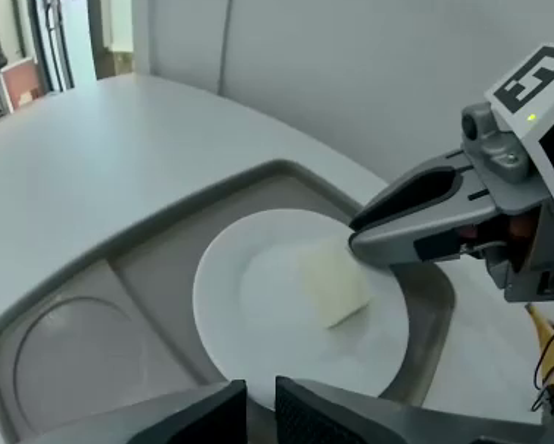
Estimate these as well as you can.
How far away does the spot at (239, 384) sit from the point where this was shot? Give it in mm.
85 mm
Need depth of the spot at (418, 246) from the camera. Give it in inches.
5.4 in
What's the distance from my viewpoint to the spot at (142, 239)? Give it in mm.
151 mm
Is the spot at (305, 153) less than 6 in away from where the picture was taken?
nope
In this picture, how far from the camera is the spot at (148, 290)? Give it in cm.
12.7 cm
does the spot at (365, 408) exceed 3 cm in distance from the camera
yep
